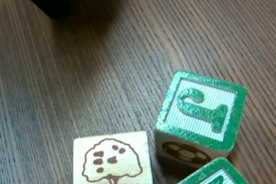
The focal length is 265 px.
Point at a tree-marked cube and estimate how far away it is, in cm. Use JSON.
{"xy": [111, 173], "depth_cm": 9.9}
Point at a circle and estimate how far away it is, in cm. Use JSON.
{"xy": [182, 151], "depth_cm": 11.1}
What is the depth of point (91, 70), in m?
0.158
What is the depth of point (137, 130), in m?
0.137
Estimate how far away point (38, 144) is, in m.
0.144
